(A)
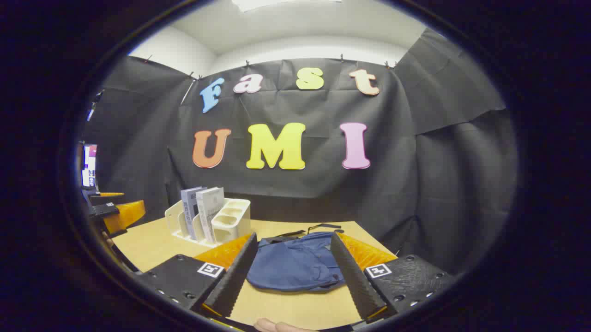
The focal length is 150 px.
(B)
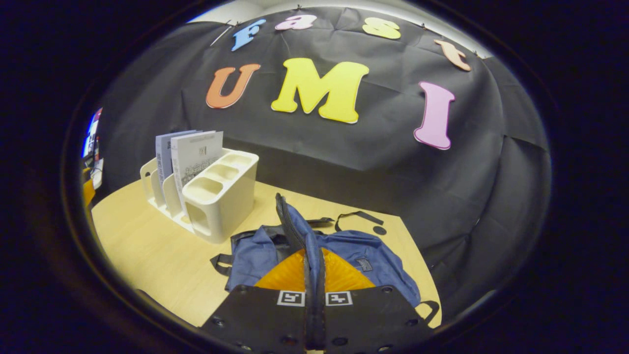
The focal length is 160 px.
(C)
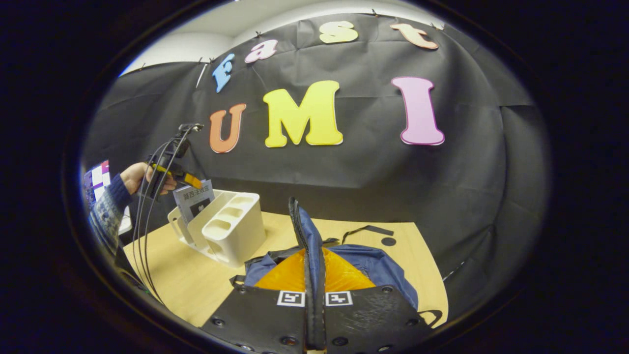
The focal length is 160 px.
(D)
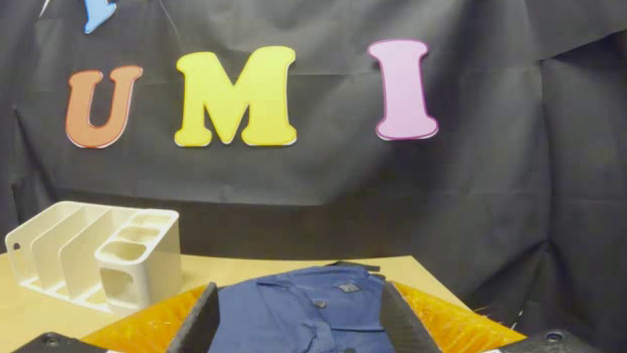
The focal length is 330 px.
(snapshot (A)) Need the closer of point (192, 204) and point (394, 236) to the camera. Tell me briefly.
point (192, 204)
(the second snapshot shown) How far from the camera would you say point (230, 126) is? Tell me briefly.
Approximately 0.632m.
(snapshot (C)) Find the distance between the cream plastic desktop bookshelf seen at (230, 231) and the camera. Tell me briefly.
Approximately 0.359m.
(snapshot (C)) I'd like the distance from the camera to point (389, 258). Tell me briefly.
0.362m from the camera.
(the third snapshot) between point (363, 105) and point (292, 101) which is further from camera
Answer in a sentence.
My answer is point (292, 101).
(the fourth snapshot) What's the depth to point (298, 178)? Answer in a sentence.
It's 0.838m away.
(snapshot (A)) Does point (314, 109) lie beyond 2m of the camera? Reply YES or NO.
NO
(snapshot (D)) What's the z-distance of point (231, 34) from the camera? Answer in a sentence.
Its depth is about 0.856m.
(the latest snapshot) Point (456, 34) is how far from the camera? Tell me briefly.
0.767m from the camera.
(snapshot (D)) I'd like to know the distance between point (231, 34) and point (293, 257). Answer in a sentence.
I'd say 0.739m.
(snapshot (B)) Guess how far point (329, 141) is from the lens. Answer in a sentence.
I'd estimate 0.559m.
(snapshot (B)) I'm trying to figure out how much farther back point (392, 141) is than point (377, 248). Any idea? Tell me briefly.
0.124m more distance.
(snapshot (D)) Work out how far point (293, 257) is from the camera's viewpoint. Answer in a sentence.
It's 0.872m away.
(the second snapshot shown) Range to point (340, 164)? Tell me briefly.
0.578m or so.
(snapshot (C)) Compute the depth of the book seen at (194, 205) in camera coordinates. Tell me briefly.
Estimated at 0.434m.
